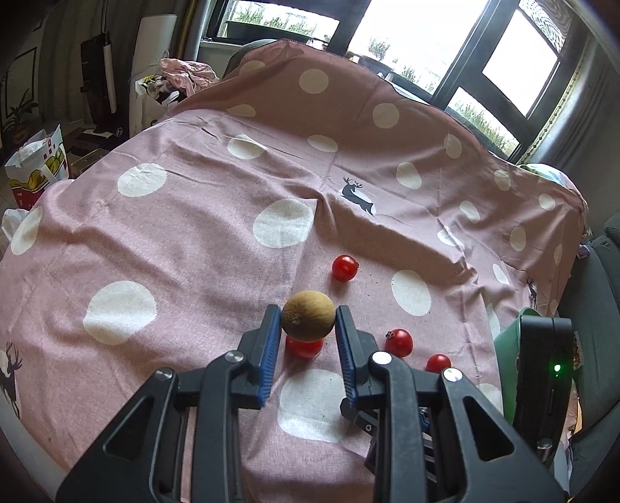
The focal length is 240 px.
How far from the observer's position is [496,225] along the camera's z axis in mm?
487

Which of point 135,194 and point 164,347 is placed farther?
point 135,194

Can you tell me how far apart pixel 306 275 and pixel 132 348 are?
0.560ft

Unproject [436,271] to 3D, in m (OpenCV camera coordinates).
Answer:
(0.178, 0.026, 0.303)

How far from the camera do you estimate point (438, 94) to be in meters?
0.85

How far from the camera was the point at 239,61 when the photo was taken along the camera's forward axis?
40.8cm

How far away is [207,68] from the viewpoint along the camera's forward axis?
17.67 inches

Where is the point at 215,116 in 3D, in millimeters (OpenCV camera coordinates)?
(-185, -265, 377)

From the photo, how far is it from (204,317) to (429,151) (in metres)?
0.56

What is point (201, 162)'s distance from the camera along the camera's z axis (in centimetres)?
27.8

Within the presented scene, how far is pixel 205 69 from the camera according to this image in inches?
17.50

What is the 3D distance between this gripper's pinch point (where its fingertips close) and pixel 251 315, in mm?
59

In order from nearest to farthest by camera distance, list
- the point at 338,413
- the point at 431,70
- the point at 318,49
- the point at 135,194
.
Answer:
the point at 338,413
the point at 135,194
the point at 318,49
the point at 431,70

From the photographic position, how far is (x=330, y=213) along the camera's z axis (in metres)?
0.27

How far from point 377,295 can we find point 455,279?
14.8 centimetres

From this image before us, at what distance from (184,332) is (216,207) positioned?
0.479 ft

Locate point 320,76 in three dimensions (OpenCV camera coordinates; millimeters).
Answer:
(22, -408, 436)

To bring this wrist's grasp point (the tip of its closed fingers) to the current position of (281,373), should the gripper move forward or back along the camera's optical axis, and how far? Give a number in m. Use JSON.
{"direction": "forward", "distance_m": 0.031}

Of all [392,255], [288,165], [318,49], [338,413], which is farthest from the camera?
[318,49]

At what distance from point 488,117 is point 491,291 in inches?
49.37

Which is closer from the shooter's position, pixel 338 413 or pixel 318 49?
pixel 338 413

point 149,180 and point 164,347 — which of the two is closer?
point 164,347

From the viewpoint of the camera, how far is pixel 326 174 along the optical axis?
380 mm

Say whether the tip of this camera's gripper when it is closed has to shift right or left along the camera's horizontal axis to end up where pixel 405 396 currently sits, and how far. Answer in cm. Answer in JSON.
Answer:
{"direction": "right", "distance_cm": 2.9}

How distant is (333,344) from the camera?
0.20 metres

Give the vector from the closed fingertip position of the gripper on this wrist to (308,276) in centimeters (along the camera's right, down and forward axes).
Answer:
(-0.2, -1.2, 10.7)

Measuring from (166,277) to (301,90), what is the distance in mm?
486
